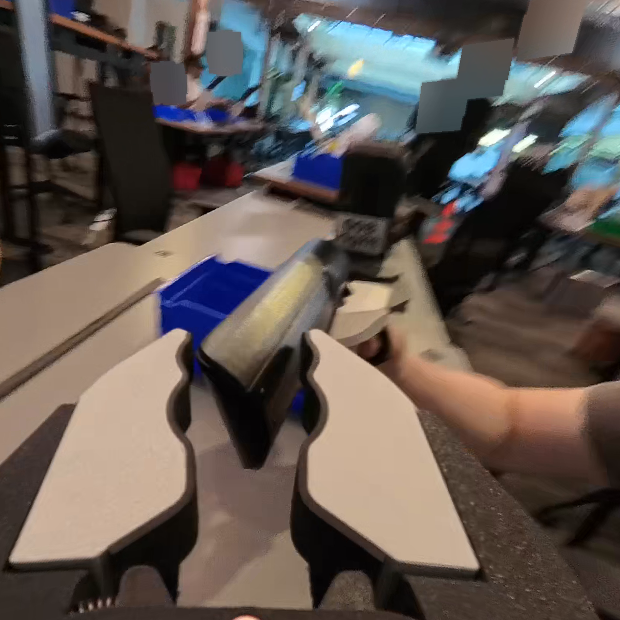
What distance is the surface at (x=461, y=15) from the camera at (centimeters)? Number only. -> 561.5
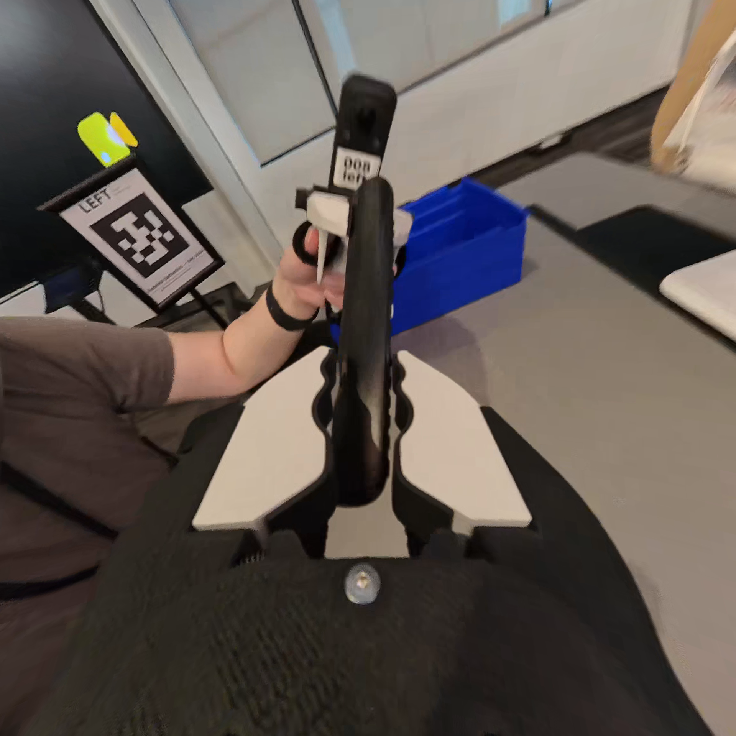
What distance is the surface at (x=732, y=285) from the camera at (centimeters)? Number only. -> 31.8
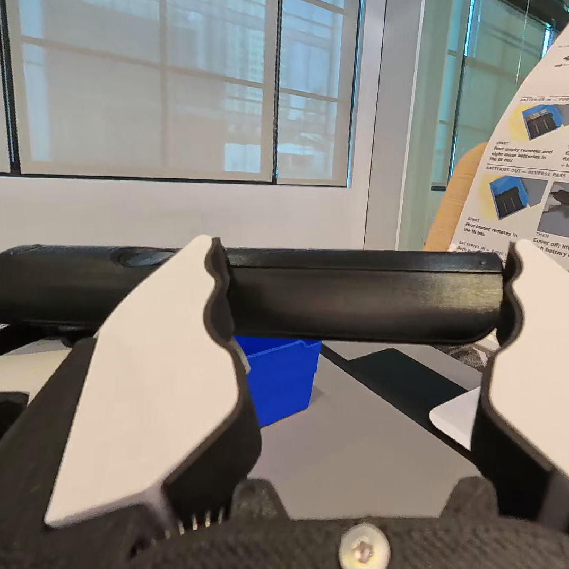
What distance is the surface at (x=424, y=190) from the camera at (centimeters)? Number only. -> 366.5
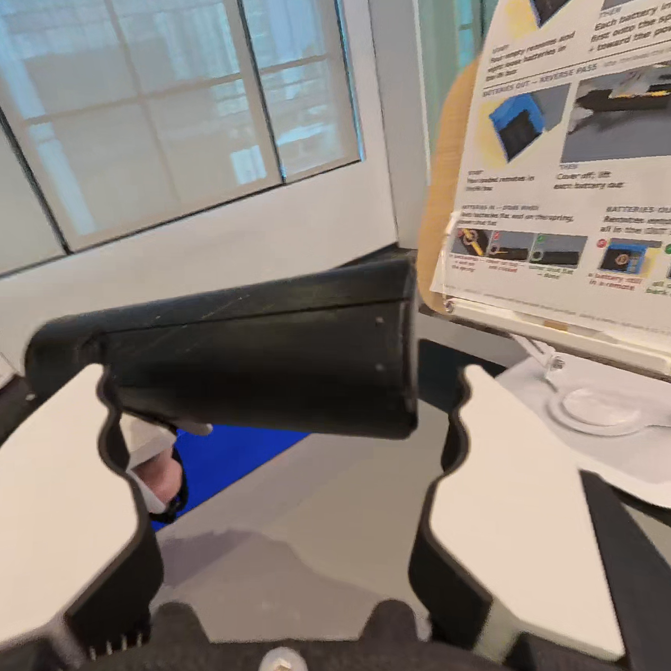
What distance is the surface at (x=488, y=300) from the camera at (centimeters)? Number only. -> 42.0
